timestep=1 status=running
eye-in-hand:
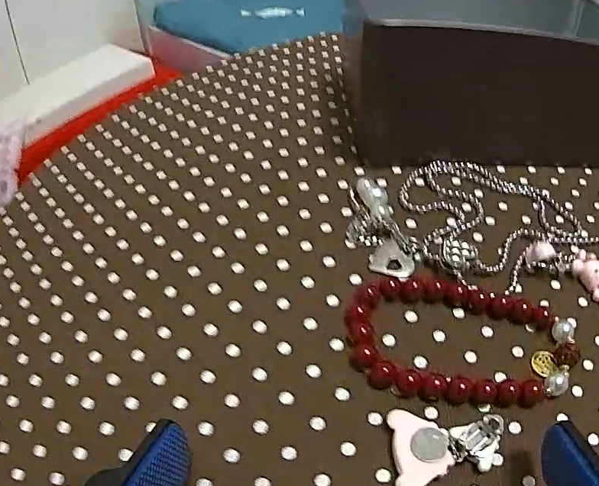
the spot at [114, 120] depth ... 25.7 centimeters.
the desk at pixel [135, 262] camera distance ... 17.8 centimeters.
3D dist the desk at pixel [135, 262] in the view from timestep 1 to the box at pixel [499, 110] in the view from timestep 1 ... 16.2 centimeters.
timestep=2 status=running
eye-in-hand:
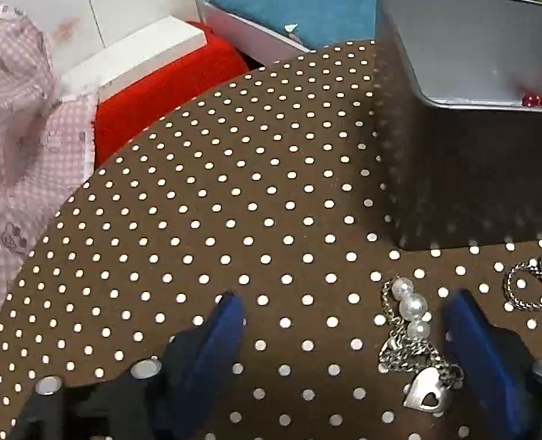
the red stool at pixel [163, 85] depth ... 97.7 centimeters.
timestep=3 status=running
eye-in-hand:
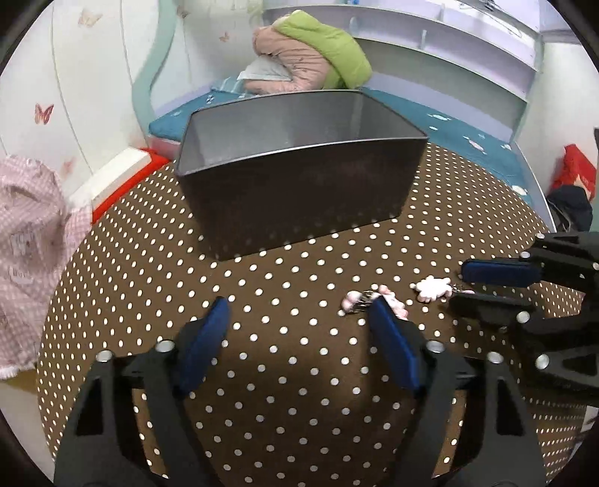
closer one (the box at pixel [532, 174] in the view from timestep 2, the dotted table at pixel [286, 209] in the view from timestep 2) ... The box.
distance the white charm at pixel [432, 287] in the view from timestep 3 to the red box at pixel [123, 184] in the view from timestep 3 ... 114.4 centimeters.
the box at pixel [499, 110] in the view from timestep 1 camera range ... 18.1 centimeters.
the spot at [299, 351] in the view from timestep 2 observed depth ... 11.8 centimeters.
